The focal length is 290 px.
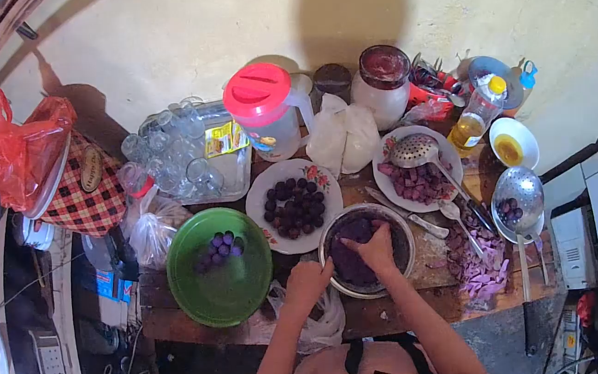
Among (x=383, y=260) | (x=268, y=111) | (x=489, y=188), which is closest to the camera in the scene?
(x=383, y=260)

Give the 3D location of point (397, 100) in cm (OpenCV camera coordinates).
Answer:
(21.9, -20.1, 59.8)

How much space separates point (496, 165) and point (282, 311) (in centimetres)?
60.5

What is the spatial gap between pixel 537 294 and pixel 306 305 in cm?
56.8

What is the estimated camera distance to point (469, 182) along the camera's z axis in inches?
23.41

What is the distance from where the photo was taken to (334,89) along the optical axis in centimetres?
61.6

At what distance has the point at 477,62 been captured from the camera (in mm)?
517

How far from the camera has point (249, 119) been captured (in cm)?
51.1

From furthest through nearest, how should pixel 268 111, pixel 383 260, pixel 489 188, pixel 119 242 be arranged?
1. pixel 119 242
2. pixel 489 188
3. pixel 268 111
4. pixel 383 260

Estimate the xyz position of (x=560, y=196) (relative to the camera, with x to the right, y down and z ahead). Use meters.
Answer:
(1.389, 0.022, 1.042)

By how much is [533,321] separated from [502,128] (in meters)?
1.240

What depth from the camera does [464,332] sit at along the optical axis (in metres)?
1.093

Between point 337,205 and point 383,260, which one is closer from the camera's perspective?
point 383,260

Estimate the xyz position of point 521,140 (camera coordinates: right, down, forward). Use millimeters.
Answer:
(576, -137, 573)

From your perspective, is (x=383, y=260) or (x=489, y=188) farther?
(x=489, y=188)

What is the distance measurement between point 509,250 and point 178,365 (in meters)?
1.477

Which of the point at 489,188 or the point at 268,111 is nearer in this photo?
the point at 268,111

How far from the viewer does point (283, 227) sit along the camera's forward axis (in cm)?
61.3

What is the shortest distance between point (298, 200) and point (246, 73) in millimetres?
295

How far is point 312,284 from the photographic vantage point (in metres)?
0.453

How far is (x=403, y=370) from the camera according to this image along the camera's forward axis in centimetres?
34.2

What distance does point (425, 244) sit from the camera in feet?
1.818

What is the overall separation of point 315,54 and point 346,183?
30.5cm
